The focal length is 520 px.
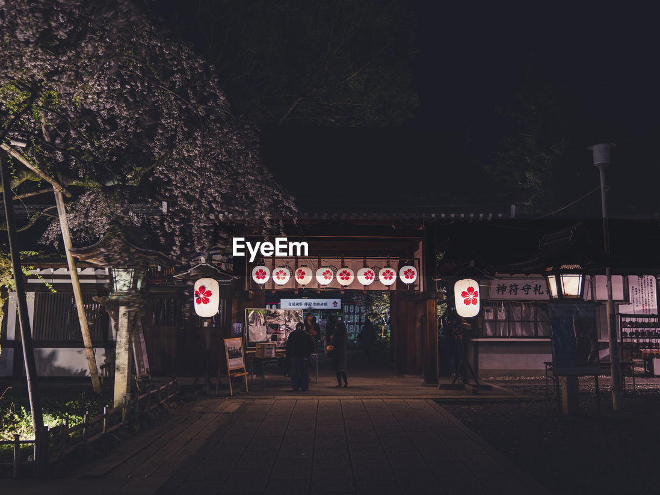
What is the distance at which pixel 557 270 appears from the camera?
11347 millimetres

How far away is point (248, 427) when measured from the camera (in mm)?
9540

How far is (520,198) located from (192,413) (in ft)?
34.6

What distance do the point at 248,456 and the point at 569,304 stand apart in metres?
7.33

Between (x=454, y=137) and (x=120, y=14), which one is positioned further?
(x=454, y=137)

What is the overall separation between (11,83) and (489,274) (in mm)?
11699

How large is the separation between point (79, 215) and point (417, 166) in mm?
11009

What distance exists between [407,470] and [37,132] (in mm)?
8716

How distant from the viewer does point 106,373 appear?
14.9 metres

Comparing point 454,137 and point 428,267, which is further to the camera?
point 454,137

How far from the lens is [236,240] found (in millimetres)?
15303

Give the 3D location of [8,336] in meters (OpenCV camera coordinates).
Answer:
(-9.61, 2.66, 15.63)

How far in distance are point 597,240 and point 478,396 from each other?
940 cm

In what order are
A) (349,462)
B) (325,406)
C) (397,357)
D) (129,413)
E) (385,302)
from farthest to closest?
(385,302), (397,357), (325,406), (129,413), (349,462)

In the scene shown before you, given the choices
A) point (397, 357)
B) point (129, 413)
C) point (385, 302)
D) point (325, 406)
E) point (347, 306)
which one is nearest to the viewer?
point (129, 413)

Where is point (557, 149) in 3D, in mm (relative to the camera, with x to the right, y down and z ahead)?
(12967, -5593, 29801)

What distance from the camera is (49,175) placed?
30.6 ft

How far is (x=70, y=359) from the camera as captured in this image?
1547 cm

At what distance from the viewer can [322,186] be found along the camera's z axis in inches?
669

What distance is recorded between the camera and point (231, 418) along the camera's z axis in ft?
34.1

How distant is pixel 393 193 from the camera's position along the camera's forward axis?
630 inches

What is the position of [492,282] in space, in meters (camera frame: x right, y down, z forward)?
(5.26, 1.13, 16.91)

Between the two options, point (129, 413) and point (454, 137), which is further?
point (454, 137)
